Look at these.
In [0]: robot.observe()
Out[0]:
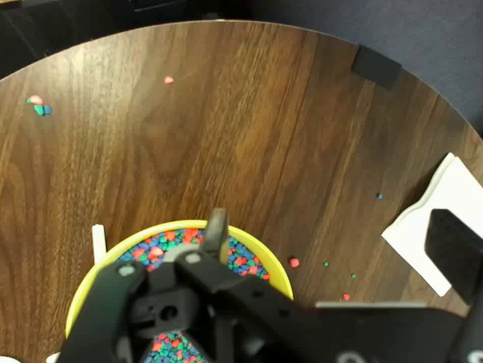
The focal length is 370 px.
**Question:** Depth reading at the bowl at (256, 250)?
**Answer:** about 12.0 in

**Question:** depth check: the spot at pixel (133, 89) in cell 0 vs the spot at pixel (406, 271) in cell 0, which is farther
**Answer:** the spot at pixel (406, 271) in cell 0

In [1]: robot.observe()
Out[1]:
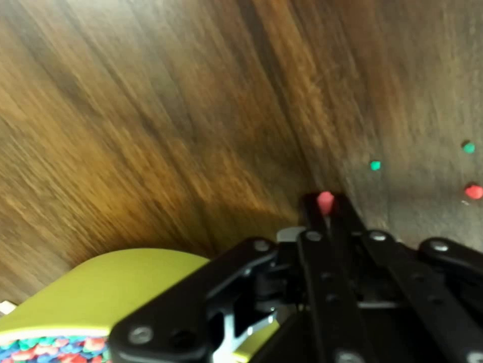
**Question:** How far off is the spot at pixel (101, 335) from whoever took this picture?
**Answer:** about 4.8 in

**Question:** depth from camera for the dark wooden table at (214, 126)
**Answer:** about 5.9 in

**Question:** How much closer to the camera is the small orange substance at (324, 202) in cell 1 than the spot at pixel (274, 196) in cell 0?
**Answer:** 7.8 in

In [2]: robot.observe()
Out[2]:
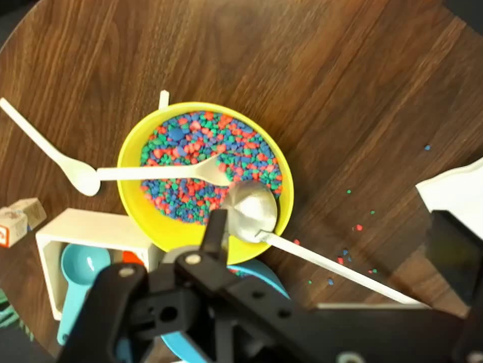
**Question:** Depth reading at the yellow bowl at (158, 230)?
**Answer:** about 16.1 in

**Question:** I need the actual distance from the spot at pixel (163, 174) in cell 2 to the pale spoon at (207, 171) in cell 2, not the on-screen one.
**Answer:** about 1.8 in

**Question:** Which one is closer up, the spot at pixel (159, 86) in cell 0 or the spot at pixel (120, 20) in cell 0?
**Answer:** the spot at pixel (159, 86) in cell 0

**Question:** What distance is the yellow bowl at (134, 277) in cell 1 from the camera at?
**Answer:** about 6.2 in

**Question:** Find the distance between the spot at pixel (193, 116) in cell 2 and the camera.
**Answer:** about 14.0 in

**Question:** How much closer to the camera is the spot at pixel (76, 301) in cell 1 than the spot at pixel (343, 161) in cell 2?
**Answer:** 10.2 in

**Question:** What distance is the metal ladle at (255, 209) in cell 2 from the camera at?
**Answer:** about 14.3 in

